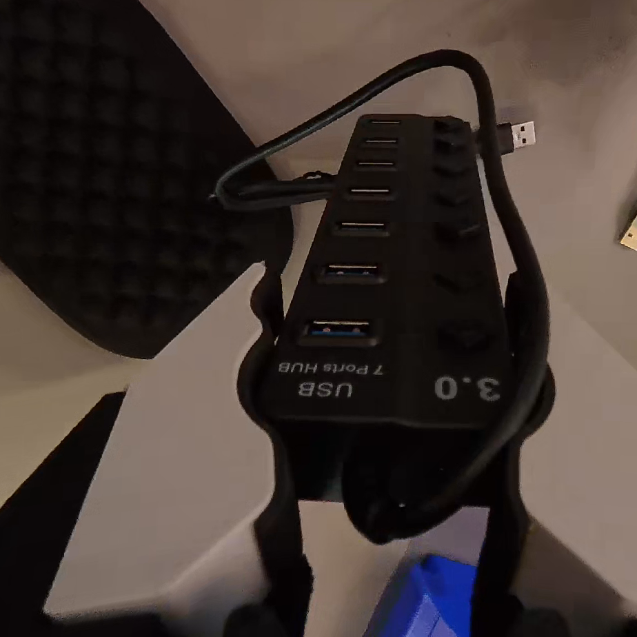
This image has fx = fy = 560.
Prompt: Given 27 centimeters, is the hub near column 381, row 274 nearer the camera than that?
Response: Yes

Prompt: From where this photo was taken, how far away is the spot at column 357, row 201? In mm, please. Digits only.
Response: 156

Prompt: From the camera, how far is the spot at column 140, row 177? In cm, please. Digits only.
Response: 27.8

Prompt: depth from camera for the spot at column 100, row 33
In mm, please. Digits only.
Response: 266

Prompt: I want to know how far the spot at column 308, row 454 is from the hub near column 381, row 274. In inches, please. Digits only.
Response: 1.8

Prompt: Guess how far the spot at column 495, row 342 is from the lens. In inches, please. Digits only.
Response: 4.0

